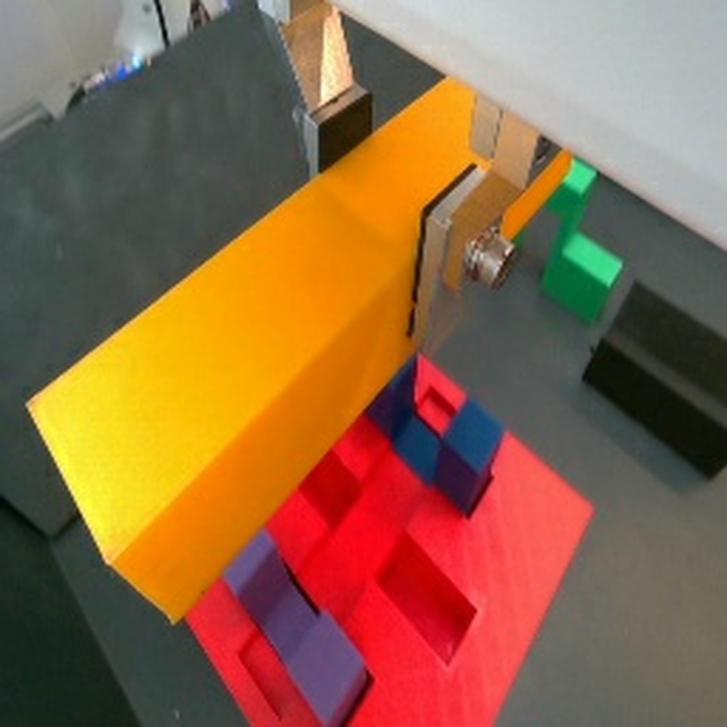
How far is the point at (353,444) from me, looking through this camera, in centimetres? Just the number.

34.3

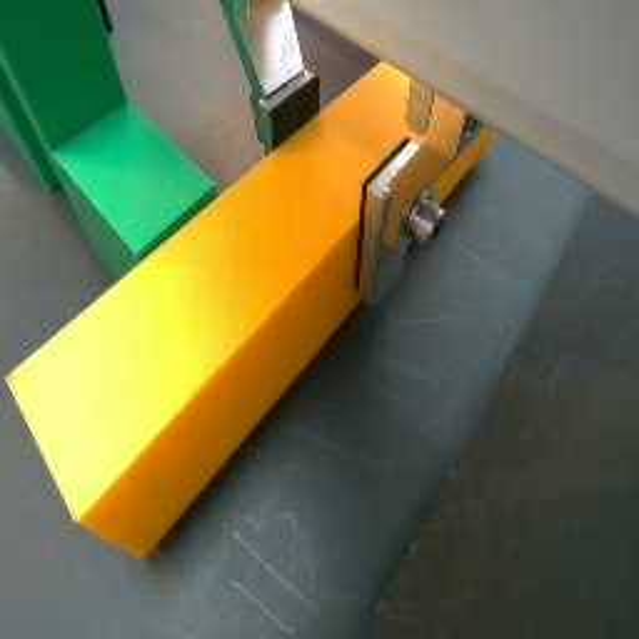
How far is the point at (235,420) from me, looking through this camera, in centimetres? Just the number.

11.2

